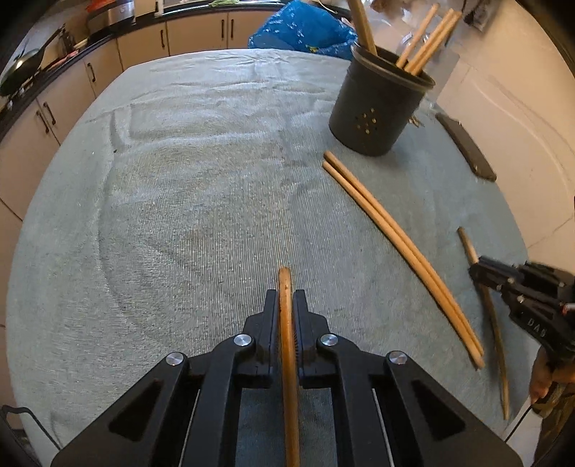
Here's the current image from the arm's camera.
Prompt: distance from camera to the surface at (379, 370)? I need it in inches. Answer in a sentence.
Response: The depth of the surface at (379, 370) is 2.4 in.

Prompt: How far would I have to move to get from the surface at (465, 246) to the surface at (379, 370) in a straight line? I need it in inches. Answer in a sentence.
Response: The Euclidean distance from the surface at (465, 246) to the surface at (379, 370) measures 7.5 in.

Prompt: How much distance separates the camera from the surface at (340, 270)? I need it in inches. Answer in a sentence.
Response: The surface at (340, 270) is at a depth of 5.7 in.

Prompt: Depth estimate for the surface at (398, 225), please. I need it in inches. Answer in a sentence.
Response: The surface at (398, 225) is at a depth of 6.7 in.

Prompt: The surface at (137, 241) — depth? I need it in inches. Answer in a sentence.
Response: The distance from the camera to the surface at (137, 241) comes out to 5.2 in.

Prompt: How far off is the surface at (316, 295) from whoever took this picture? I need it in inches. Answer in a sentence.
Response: In this image, the depth of the surface at (316, 295) is roughly 5.3 in.

